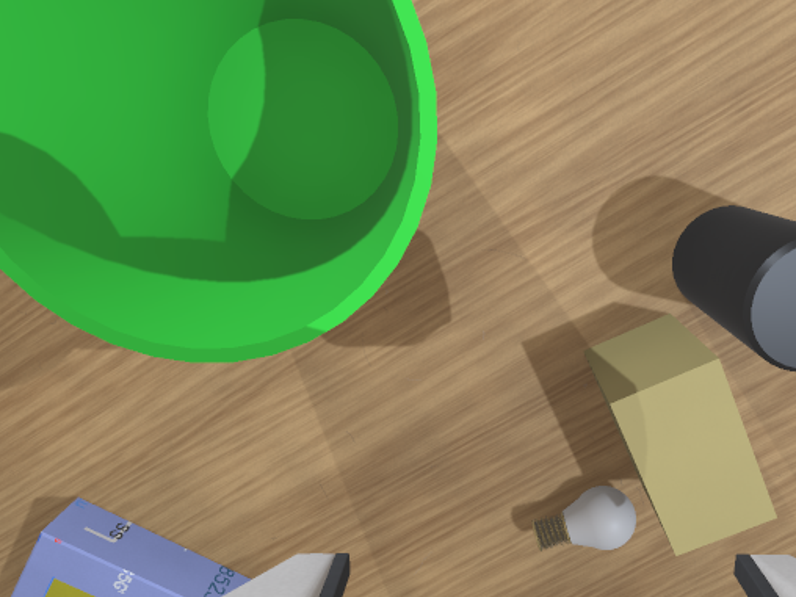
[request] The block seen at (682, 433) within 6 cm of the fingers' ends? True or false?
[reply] false
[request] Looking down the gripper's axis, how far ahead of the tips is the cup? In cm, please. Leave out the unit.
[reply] 10.2
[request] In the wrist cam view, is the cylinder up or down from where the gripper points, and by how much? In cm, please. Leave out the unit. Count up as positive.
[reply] 3.9
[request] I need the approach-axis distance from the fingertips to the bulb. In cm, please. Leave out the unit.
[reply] 10.3
